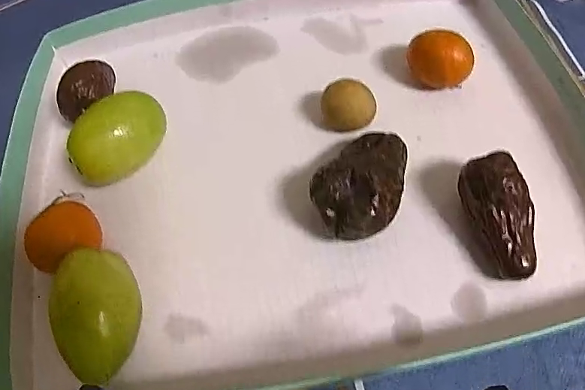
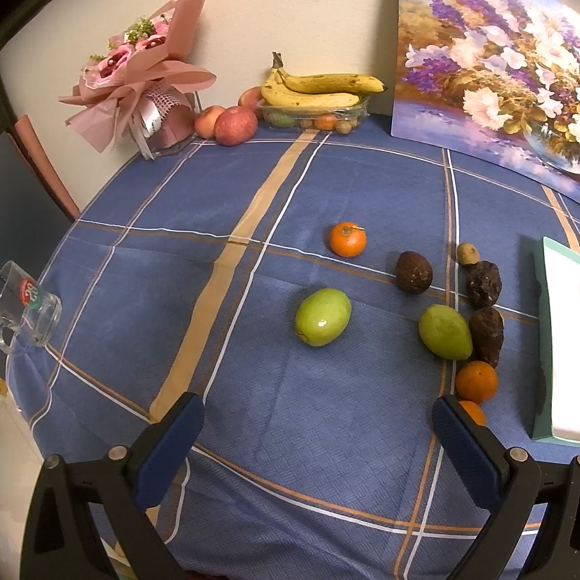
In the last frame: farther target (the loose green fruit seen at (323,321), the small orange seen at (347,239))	The small orange
